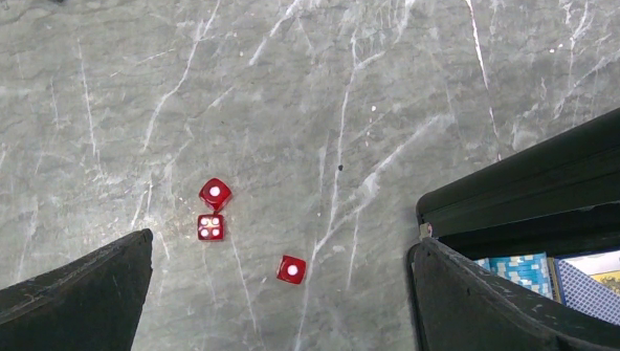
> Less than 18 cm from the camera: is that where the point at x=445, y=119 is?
No.
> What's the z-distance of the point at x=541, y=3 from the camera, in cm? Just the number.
40.6
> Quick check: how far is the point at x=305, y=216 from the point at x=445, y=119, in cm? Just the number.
14.0
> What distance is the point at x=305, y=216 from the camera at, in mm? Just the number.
337
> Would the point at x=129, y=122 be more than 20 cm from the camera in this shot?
Yes.
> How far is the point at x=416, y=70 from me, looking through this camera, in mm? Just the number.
373
